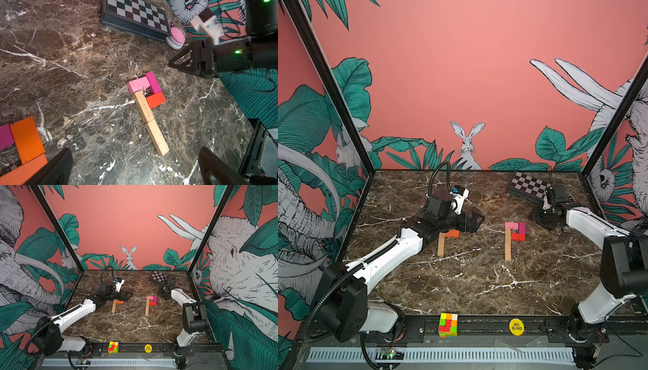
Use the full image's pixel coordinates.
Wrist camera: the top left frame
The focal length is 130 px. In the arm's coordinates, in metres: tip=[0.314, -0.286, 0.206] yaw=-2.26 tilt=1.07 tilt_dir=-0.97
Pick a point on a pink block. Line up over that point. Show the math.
Pink block: pixel (139, 86)
Going straight down, the gripper lands at: (89, 159)
Gap right in the picture ≈ 0.097 m
Gap up in the picture ≈ 0.158 m
Picture right, in the arm's axes = (cos(yaw), sin(yaw)) = (cos(-2.26), sin(-2.26)) = (-0.636, -0.772)
Picture up, in the arm's axes = (-sin(yaw), cos(yaw)) = (0.772, -0.636)
Move = gap right · picture right + gap up · picture up = 0.097 · (-0.636, -0.772) + 0.158 · (0.772, -0.636) = (0.060, -0.175) m
Goal = tip + move = (0.314, -0.286) + (0.060, -0.175) = (0.374, -0.461) m
Length of the move = √(0.060² + (-0.175)²) = 0.185 m
Lined up before the move (within 0.02 m)? 0.185 ≥ 0.02, so no
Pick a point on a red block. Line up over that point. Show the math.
Red block: pixel (155, 100)
Going straight down, the gripper lands at: (89, 159)
Gap right in the picture ≈ 0.146 m
Gap up in the picture ≈ 0.129 m
Picture right, in the arm's axes = (cos(yaw), sin(yaw)) = (cos(-2.26), sin(-2.26)) = (-0.636, -0.772)
Picture up, in the arm's axes = (-sin(yaw), cos(yaw)) = (0.772, -0.636)
Move = gap right · picture right + gap up · picture up = 0.146 · (-0.636, -0.772) + 0.129 · (0.772, -0.636) = (0.007, -0.195) m
Goal = tip + move = (0.314, -0.286) + (0.007, -0.195) = (0.321, -0.481) m
Length of the move = √(0.007² + (-0.195)²) = 0.195 m
Lined up before the move (within 0.02 m)? 0.195 ≥ 0.02, so no
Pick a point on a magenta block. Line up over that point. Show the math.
Magenta block: pixel (153, 82)
Going straight down, the gripper lands at: (89, 159)
Gap right in the picture ≈ 0.144 m
Gap up in the picture ≈ 0.179 m
Picture right, in the arm's axes = (cos(yaw), sin(yaw)) = (cos(-2.26), sin(-2.26)) = (-0.636, -0.772)
Picture up, in the arm's axes = (-sin(yaw), cos(yaw)) = (0.772, -0.636)
Move = gap right · picture right + gap up · picture up = 0.144 · (-0.636, -0.772) + 0.179 · (0.772, -0.636) = (0.047, -0.225) m
Goal = tip + move = (0.314, -0.286) + (0.047, -0.225) = (0.361, -0.511) m
Length of the move = √(0.047² + (-0.225)²) = 0.230 m
Lined up before the move (within 0.02 m)? 0.230 ≥ 0.02, so no
